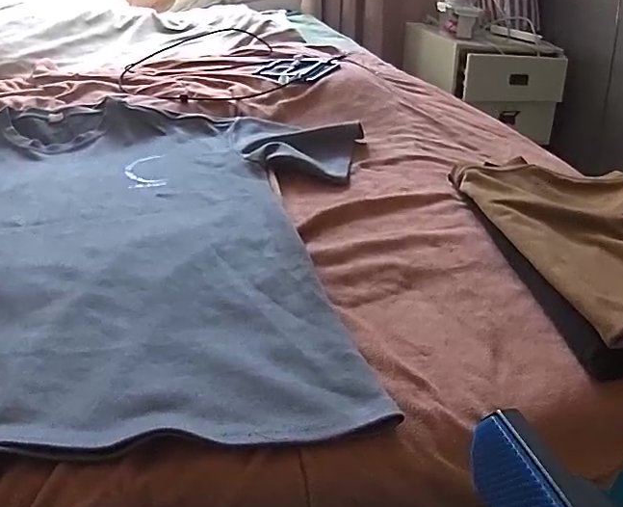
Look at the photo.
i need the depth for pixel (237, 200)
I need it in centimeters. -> 63.4 cm
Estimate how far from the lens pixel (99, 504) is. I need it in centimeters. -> 30.9 cm
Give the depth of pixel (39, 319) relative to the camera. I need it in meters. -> 0.436 m
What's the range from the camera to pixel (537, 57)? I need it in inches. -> 69.8 in
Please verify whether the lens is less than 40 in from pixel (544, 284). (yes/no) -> Yes
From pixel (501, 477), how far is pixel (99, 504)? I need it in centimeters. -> 27.4 cm
